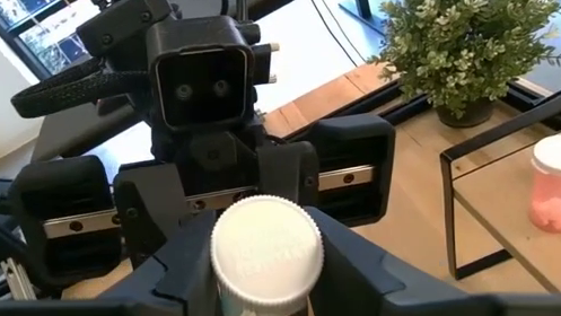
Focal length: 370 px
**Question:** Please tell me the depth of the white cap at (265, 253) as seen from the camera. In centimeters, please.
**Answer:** Approximately 8.4 centimeters.

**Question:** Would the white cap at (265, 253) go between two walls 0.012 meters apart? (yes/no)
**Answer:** No.

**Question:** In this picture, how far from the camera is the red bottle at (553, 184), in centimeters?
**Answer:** Approximately 19.9 centimeters.

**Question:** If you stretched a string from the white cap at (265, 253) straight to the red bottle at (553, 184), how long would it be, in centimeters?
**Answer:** Approximately 20.7 centimeters.

